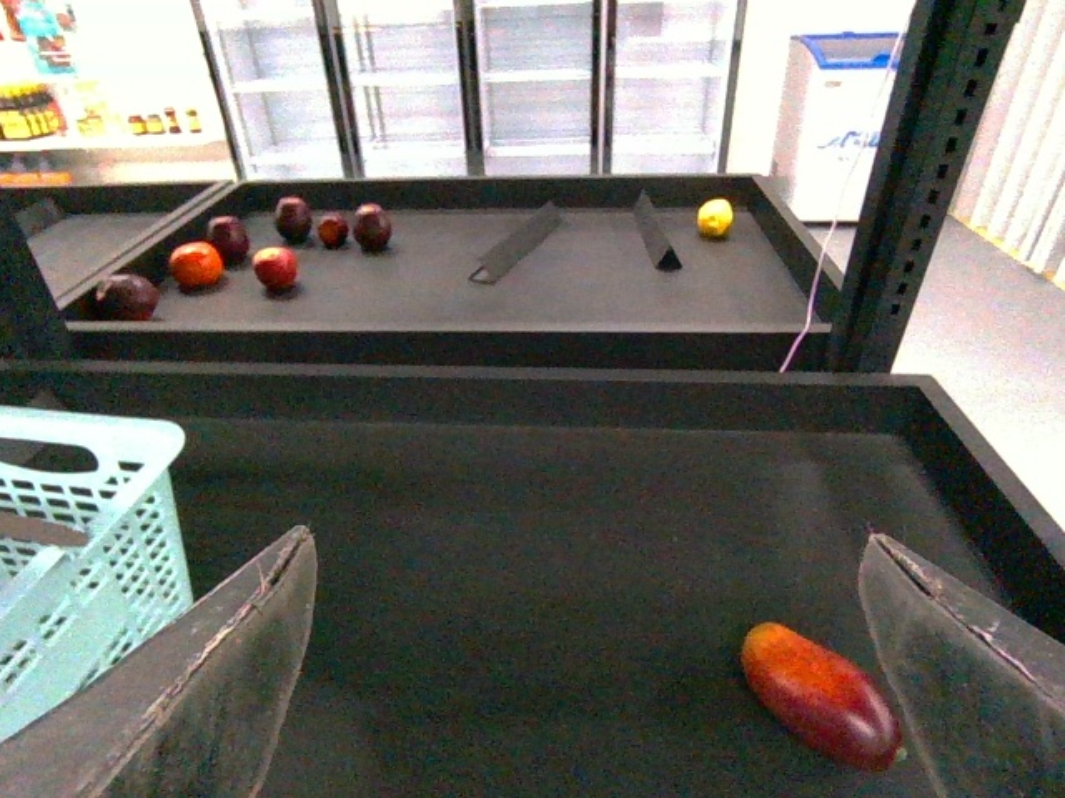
With pixel x growing to the right, is the x of the apple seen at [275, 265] minus the x of the orange-red oval fruit seen at [819, 694] positive or negative? Return JSON.
Answer: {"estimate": "negative"}
Turning the camera which way, right or left, would succeed in moving the apple toward the centre of the frame? Return JSON.
Answer: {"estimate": "left"}
Suppose scene points in front of the lens get negative z values. Which object's z is the minimum of the two, the orange-red oval fruit seen at [819, 694] or the apple? Return JSON.
Answer: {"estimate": "the apple"}
Moving straight at a fixed speed, which of the orange-red oval fruit seen at [819, 694] or the apple would take the camera more seconds to touch? Return JSON.
Answer: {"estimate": "the apple"}
If the orange-red oval fruit seen at [819, 694] swapped spots with whatever lies at the centre of the frame, would the orange-red oval fruit seen at [819, 694] head right or left? Return JSON.
Answer: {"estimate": "left"}
